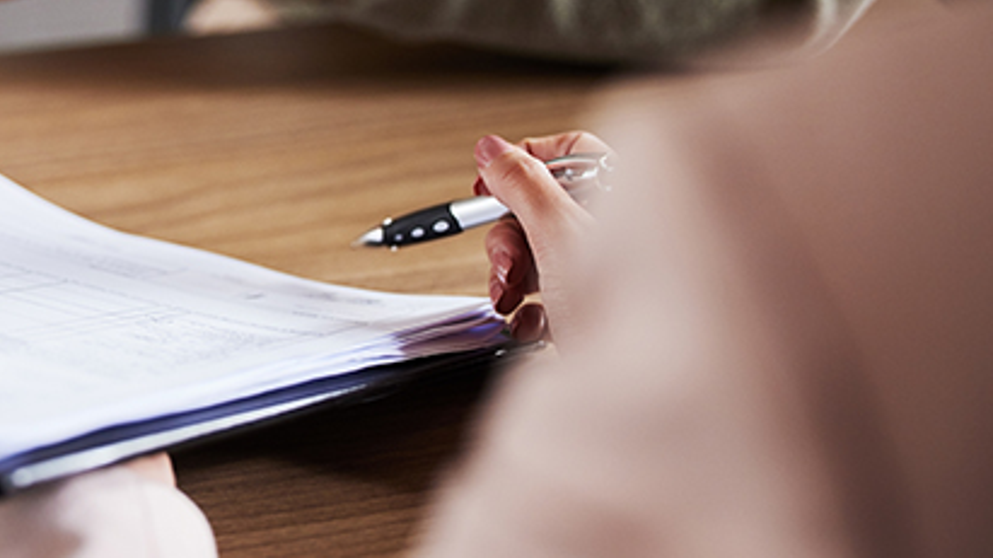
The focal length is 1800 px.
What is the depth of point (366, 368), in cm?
70.1
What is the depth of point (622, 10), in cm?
108.8
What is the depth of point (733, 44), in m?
1.111
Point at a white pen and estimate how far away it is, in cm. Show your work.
Location: (484, 206)
Edge pixels: (356, 245), (610, 165)
Size in the image = √((610 − 356)² + (245 − 165)²) = 266 px
Real size ≈ 11.5 cm
Depth = focal length × real size ÷ size in the image = 1800 × 11.5 ÷ 266 = 77.8 cm
